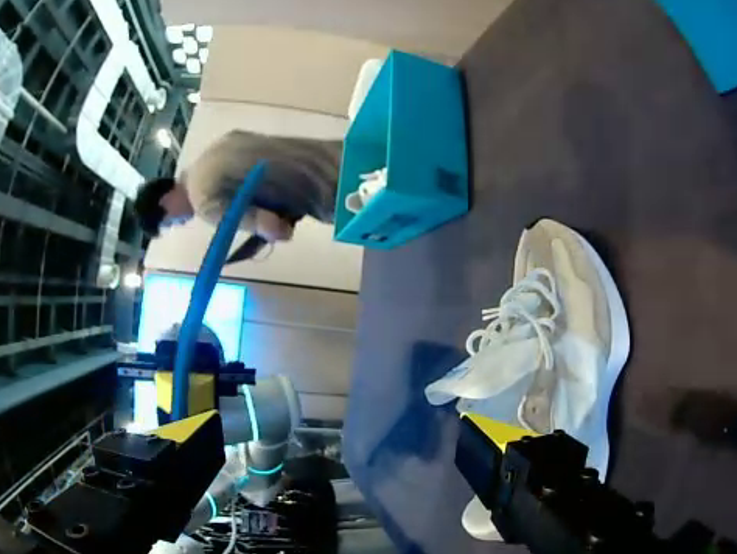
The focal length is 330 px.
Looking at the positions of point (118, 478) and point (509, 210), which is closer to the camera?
point (118, 478)

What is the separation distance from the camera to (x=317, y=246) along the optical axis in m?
2.122

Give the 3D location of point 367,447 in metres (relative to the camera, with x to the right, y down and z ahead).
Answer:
(0.004, 0.437, 0.764)

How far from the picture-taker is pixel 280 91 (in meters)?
2.154

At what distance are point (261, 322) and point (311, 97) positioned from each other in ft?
5.640

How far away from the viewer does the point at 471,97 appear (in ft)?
1.625

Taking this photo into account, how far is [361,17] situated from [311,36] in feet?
1.226

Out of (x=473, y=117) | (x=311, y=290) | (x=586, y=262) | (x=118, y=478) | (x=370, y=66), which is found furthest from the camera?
(x=311, y=290)

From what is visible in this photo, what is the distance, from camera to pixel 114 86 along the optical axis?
317.9cm

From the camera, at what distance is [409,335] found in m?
0.642

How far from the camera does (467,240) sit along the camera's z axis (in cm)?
49.0

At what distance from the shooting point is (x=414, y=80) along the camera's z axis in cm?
49.2

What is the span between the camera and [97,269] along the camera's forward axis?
14.549 feet

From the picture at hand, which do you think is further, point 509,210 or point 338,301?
point 338,301

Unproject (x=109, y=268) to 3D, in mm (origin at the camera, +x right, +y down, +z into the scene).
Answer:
(-4756, -249, 4675)

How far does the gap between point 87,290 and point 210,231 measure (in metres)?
4.910

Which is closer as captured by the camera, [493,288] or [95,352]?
[493,288]

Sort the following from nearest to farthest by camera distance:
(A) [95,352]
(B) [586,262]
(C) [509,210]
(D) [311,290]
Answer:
(B) [586,262]
(C) [509,210]
(D) [311,290]
(A) [95,352]

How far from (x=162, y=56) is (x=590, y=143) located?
21.459 ft

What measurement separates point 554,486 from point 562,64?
43.7 cm

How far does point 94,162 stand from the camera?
10.935 ft

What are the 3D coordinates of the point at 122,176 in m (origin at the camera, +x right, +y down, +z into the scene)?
(-4.094, -1.799, 4.196)

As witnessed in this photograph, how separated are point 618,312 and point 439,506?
39.7 cm
